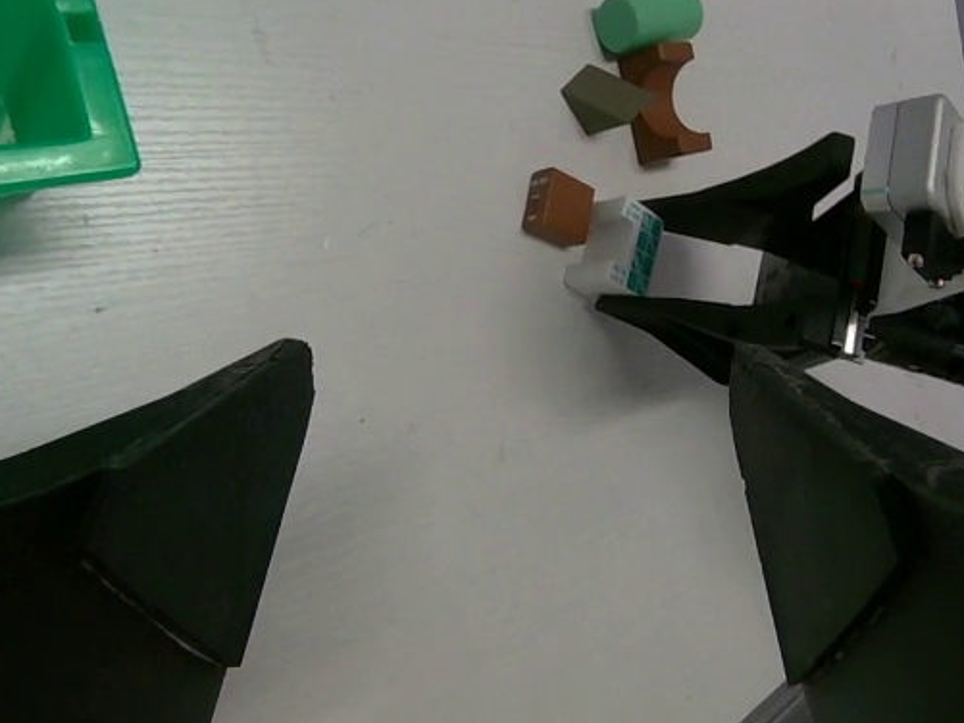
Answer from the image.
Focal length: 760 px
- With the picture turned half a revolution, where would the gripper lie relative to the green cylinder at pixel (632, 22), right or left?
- right
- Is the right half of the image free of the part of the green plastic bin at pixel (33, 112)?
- yes
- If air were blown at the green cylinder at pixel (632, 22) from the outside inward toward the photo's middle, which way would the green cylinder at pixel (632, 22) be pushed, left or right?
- left
